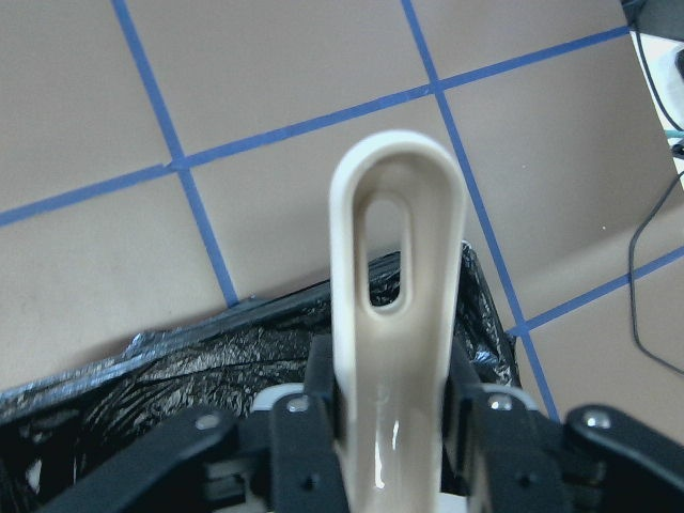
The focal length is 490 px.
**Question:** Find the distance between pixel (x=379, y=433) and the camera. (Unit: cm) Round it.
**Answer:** 15 centimetres

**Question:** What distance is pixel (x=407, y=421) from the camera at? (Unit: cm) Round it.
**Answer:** 15 centimetres

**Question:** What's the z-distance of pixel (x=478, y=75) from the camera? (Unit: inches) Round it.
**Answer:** 19 inches

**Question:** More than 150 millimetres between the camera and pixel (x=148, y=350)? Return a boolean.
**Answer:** True

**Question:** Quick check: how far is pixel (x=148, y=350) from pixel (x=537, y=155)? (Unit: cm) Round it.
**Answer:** 40 centimetres

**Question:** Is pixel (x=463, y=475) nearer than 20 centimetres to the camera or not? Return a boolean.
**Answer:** True

